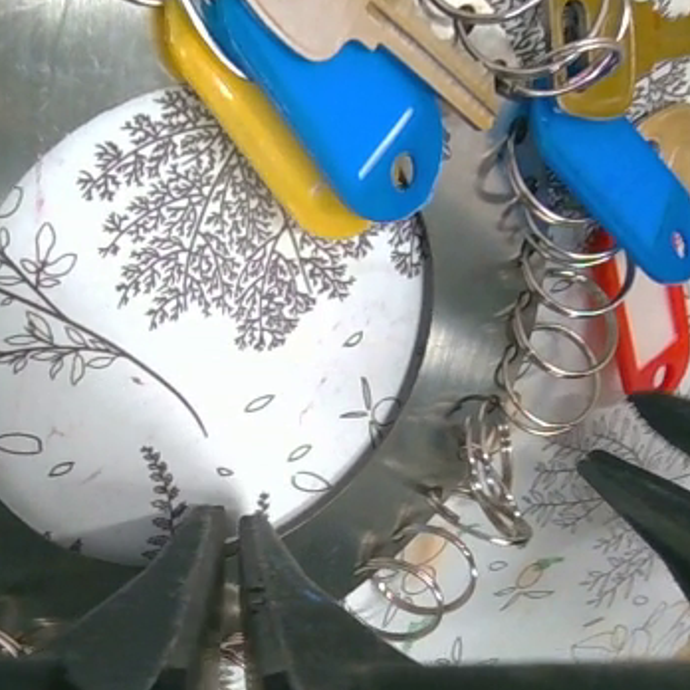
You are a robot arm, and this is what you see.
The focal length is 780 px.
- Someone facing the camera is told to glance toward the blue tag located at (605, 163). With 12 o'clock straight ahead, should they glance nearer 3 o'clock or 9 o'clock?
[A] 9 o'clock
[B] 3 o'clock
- A
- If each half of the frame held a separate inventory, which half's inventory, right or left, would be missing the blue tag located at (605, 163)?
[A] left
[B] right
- A
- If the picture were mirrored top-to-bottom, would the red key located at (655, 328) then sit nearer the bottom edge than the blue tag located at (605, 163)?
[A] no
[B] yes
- A
